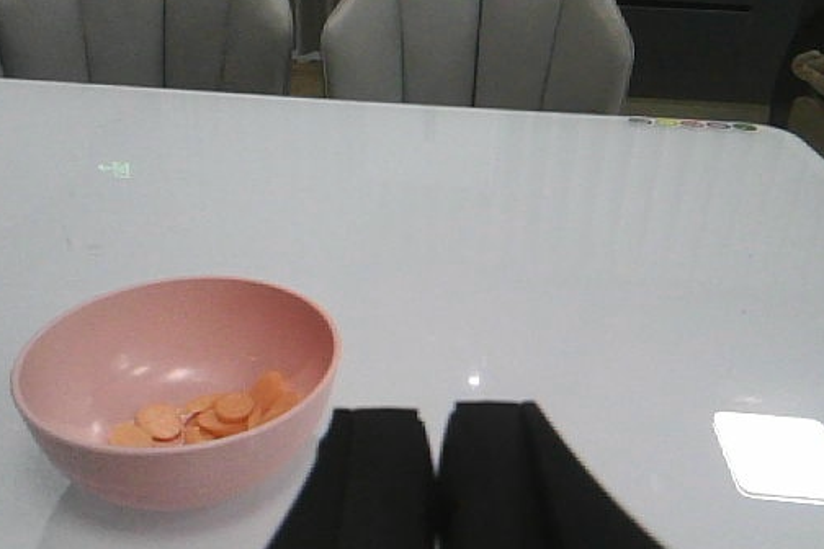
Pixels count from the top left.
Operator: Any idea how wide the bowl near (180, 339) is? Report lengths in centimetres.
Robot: Around 12.3 centimetres, I'd say.
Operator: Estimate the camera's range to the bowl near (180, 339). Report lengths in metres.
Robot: 0.411 metres.
